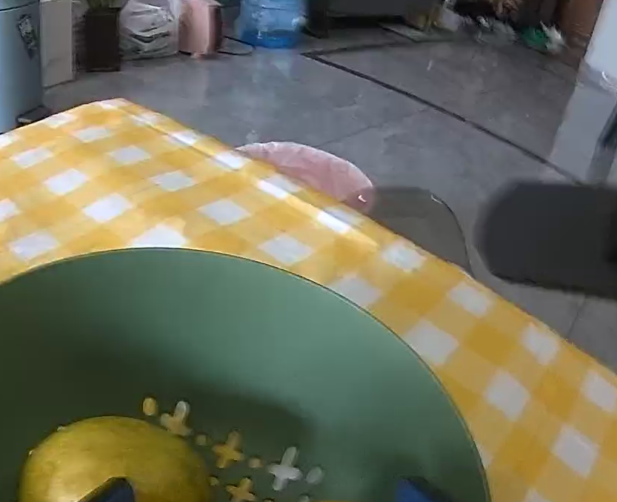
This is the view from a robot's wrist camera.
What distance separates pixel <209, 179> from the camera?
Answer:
The depth is 419 millimeters.
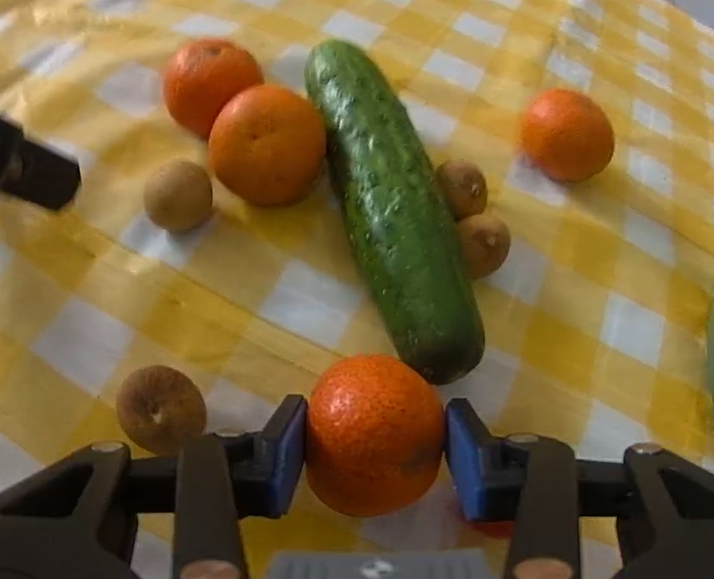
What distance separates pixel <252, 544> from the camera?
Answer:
The depth is 157 millimeters.
